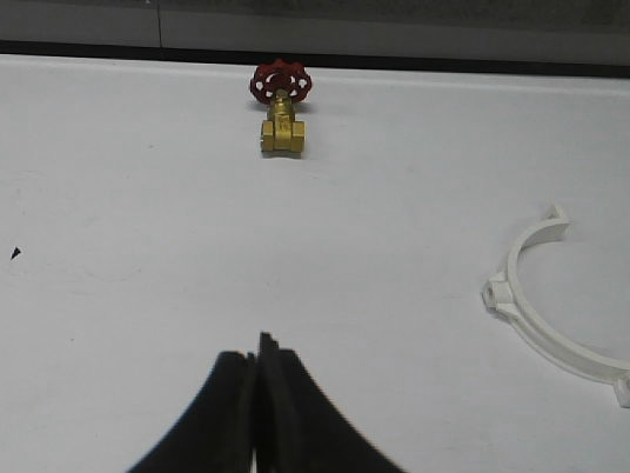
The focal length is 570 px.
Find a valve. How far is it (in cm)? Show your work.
Position in the image: (281, 82)
Edges: (278, 150), (281, 61)
Apparent size = sqrt((281 - 278)^2 + (150 - 61)^2) = 89 px
Physical size: about 7.2 cm
Distance from the camera = focal length * physical size / apparent size = 570 * 7.2 / 89 = 46.1 cm
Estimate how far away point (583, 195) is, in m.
0.47
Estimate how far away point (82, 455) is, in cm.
31.7
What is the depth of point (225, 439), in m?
0.08
